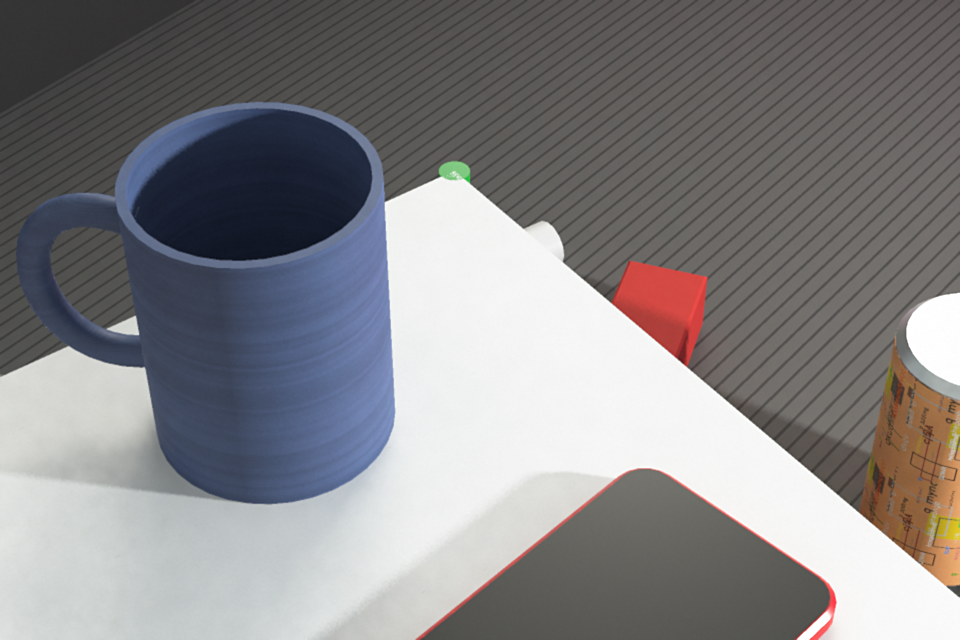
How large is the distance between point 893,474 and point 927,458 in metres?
0.025

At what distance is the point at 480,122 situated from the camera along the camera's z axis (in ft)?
3.488

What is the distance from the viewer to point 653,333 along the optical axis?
87.9 centimetres

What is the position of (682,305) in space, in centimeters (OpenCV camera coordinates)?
(9.9, -0.7, 89.4)

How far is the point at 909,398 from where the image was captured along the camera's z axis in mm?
747

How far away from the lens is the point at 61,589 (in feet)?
1.686

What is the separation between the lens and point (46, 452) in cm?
55.3

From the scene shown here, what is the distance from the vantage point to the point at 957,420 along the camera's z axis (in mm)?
735

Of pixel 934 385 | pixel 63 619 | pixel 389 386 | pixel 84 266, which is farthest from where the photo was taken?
pixel 84 266

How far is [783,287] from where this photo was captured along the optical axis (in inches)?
37.62

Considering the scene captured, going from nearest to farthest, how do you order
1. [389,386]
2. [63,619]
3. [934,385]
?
[63,619]
[389,386]
[934,385]

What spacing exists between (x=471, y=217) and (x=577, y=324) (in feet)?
0.213

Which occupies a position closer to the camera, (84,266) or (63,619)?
(63,619)

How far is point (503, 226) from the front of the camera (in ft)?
2.069

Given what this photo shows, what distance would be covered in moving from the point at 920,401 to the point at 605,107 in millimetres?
383

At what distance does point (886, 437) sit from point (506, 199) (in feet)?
1.008

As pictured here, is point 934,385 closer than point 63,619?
No

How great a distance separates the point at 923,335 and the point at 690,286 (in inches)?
6.87

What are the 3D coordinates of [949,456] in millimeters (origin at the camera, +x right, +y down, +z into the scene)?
(193, 56, 749)

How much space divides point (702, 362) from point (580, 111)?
21.9cm

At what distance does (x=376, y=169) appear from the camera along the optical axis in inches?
19.89

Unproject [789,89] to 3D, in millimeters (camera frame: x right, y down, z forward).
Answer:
(184, -137, 1086)
